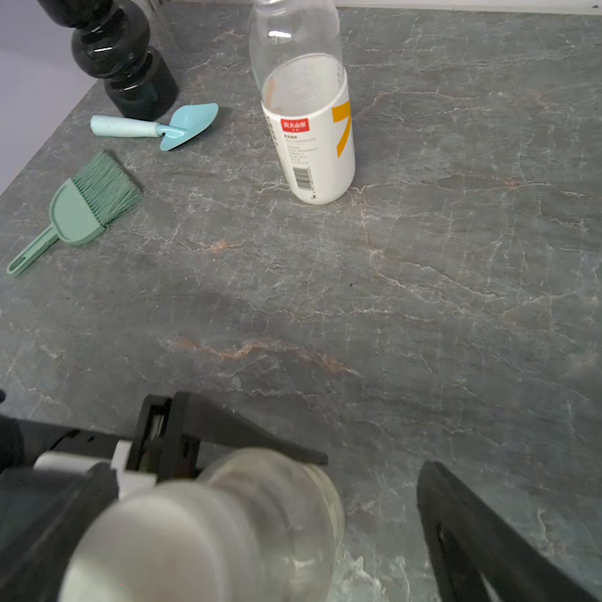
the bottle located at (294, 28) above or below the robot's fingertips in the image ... above
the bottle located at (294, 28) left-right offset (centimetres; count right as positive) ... +1.6
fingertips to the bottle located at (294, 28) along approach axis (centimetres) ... 19.6
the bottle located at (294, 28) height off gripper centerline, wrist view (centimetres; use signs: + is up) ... +13.2
